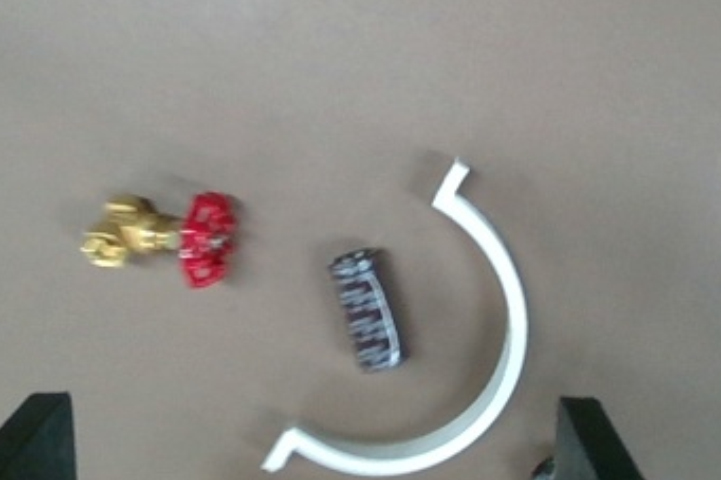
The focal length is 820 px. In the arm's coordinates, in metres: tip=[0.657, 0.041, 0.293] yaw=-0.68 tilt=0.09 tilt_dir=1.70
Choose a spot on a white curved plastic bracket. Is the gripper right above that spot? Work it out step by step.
White curved plastic bracket: at (343, 455)
Going straight down, the gripper lands at: (384, 230)
Gap right in the image ~ -0.023 m
Gap up in the image ~ -0.121 m
Image right, in the arm's axes = (cos(yaw), sin(yaw)) = (cos(-0.68), sin(-0.68)) = (0.778, -0.629)
Image up, in the arm's axes = (-sin(yaw), cos(yaw)) = (0.629, 0.778)
Move = gap right * image right + gap up * image up = -0.023 * (0.778, -0.629) + (-0.121) * (0.629, 0.778) = (-0.094, -0.080) m
New position = tip + move = (0.657, 0.041) + (-0.094, -0.080) = (0.563, -0.039) m
Length of the move = sqrt((-0.094)**2 + (-0.080)**2) = 0.123 m
Lined up (within 0.02 m)? 0.123 >= 0.02, so no
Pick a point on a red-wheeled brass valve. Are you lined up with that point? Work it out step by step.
Red-wheeled brass valve: at (132, 229)
Going straight down, the gripper lands at: (384, 230)
Gap right in the image ~ -0.134 m
Gap up in the image ~ 0.005 m
Image right, in the arm's axes = (cos(yaw), sin(yaw)) = (cos(-0.68), sin(-0.68)) = (0.778, -0.629)
Image up, in the arm's axes = (-sin(yaw), cos(yaw)) = (0.629, 0.778)
Move = gap right * image right + gap up * image up = -0.134 * (0.778, -0.629) + 0.005 * (0.629, 0.778) = (-0.101, 0.088) m
New position = tip + move = (0.657, 0.041) + (-0.101, 0.088) = (0.556, 0.129) m
Length of the move = sqrt((-0.101)**2 + 0.088**2) = 0.134 m
Lined up (within 0.02 m)? 0.134 >= 0.02, so no
